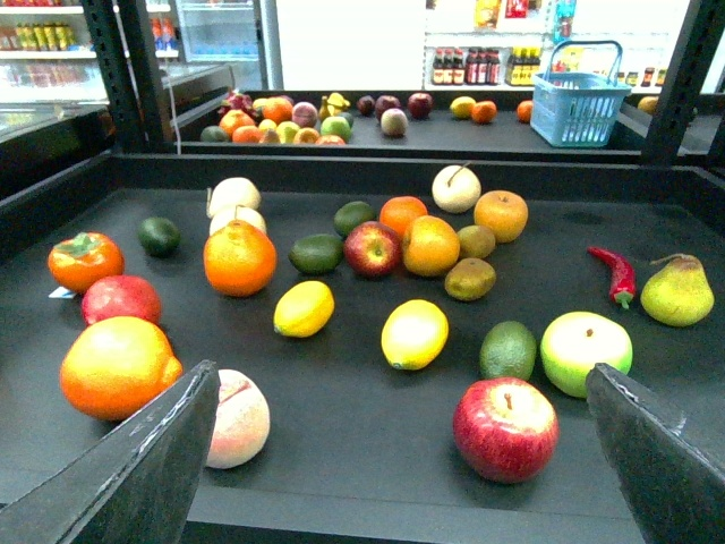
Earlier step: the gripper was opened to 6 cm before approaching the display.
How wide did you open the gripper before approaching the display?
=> I opened the gripper to 6 cm.
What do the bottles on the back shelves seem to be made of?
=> Glass or clear plastic
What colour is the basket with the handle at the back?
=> The basket is light blue.
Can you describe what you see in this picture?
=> I see assorted fruit and a red chili pepper spread out on a dark display surface, with more produce, a basket and shelves of bottles and other goods behind it.
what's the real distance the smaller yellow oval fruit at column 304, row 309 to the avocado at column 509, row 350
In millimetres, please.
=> 232 millimeters
